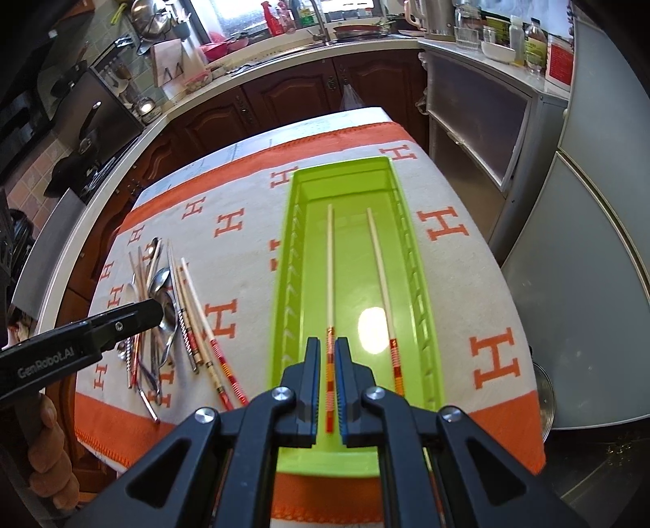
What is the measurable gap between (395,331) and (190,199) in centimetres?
41.3

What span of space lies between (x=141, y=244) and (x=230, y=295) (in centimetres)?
28.5

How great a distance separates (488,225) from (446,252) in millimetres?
636

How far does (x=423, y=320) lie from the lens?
170 mm

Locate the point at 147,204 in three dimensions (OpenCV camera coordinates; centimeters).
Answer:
(-41.9, -17.7, 45.4)

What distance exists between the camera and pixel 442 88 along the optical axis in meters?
0.62

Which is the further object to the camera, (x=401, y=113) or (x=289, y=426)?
(x=401, y=113)

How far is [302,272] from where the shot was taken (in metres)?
0.25

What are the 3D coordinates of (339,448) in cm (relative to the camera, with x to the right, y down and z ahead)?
(1.0, 13.1, 16.0)

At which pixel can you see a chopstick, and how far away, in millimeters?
[330,260], 247 millimeters

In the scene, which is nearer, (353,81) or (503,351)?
(503,351)

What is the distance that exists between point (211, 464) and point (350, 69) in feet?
3.53

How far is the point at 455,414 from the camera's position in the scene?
2.46 inches

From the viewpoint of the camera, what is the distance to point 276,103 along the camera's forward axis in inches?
31.02

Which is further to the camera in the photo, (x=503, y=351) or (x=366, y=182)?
(x=366, y=182)

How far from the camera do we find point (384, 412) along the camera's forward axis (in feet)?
0.22

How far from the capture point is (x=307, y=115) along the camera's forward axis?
2.791ft

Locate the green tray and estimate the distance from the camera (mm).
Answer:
(401, 284), 219 mm

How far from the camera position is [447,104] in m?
0.64
